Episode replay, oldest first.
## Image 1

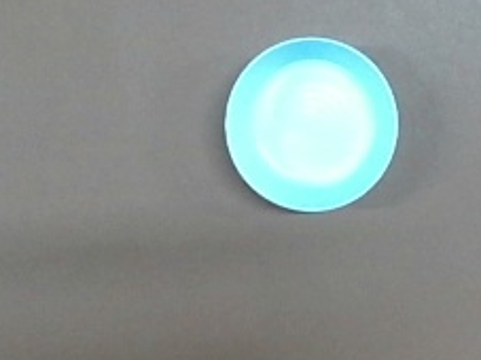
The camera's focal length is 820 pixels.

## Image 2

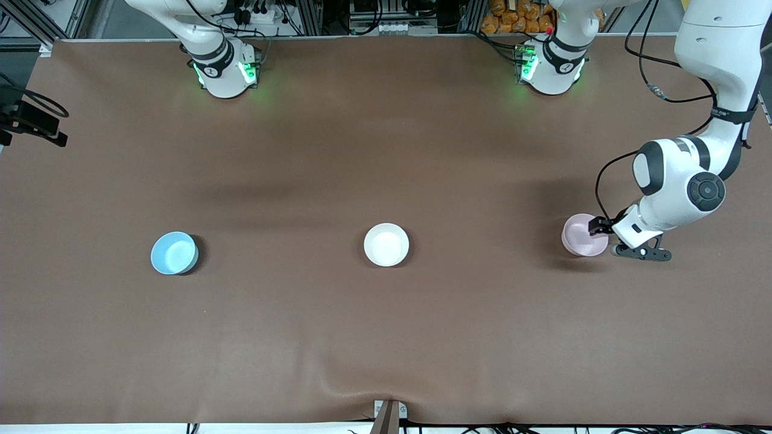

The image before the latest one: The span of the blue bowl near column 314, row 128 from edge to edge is 12.6 cm.
